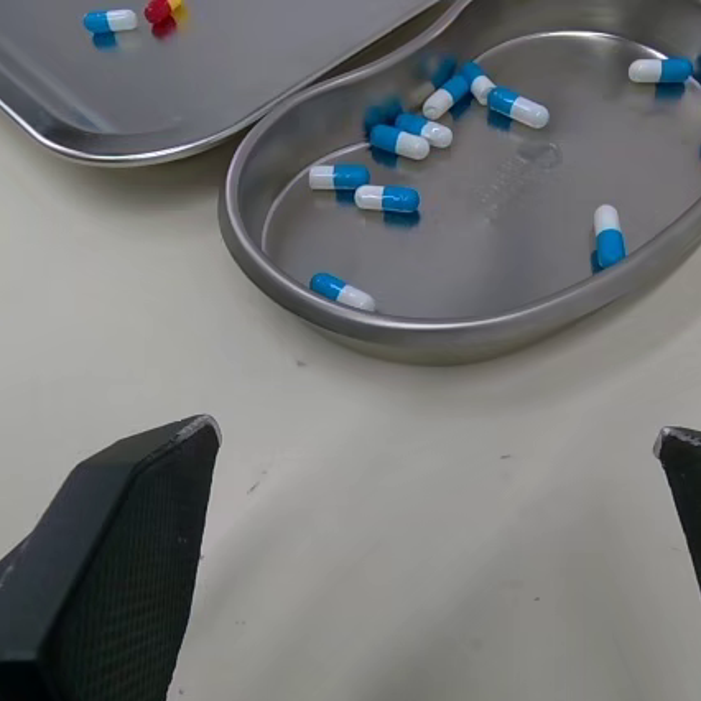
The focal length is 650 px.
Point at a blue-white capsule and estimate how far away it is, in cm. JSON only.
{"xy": [507, 102], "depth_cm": 21.2}
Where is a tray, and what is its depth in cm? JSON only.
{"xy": [469, 280], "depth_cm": 18.4}
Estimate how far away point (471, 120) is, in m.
0.217
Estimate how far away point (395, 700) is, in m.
0.131
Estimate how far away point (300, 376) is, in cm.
17.3
